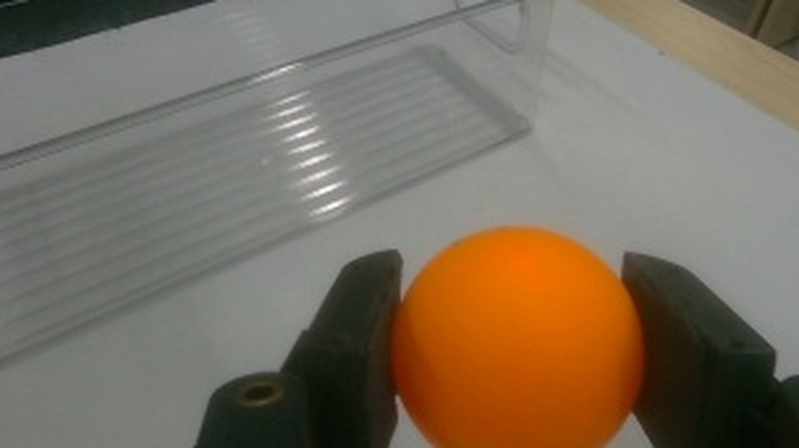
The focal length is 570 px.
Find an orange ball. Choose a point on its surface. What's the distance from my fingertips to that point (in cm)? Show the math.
Where the fingertips would meet: at (502, 289), depth: about 11.2 cm
Orange ball: at (517, 334), depth: about 6.8 cm
Ahead = object depth - fingertip depth = 6.8 - 11.2 = -4.4 cm
Right of the fingertips: about -0.2 cm
Down from the fingertips: about 0.3 cm
Distance = sqrt(ahead^2 + right^2 + down^2) = sqrt((-4.4)^2 + (-0.2)^2 + 0.3^2) = 4.4 cm
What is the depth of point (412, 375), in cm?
7.9
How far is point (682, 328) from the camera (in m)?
0.07
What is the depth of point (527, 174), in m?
0.26
